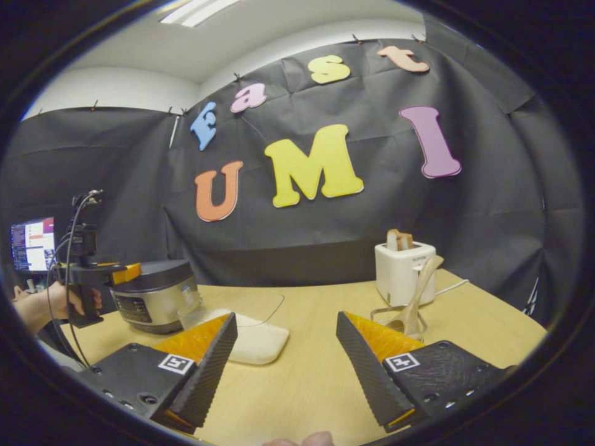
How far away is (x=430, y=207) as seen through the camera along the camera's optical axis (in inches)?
22.72

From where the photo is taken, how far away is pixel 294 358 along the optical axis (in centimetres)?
27.7

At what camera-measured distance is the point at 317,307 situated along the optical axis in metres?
0.523

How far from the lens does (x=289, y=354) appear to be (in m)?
0.295

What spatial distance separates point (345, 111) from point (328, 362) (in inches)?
34.97

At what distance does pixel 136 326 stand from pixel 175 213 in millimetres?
805

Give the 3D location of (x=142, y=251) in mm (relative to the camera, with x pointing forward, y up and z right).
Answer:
(927, -162, -900)

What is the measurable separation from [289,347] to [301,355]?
0.041 metres

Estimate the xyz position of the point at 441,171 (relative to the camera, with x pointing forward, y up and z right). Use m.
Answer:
(0.543, 0.210, 0.485)

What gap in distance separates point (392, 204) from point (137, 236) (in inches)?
50.25

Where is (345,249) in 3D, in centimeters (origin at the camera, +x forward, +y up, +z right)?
(68.7, -10.2, 16.7)

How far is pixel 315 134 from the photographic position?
735 millimetres

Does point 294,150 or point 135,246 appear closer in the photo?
point 294,150

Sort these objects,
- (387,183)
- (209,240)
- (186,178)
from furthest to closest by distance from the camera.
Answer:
1. (186,178)
2. (209,240)
3. (387,183)

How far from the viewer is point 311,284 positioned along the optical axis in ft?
2.469

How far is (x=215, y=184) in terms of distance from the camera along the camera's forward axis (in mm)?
934

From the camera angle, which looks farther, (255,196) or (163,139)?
(163,139)

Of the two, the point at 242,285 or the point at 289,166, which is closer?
the point at 289,166

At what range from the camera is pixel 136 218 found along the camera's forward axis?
922mm

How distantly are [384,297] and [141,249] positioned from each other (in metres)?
1.230

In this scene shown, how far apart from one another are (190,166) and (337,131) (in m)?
0.835

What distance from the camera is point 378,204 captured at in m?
0.637

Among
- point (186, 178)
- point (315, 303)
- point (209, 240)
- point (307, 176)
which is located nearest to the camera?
point (315, 303)
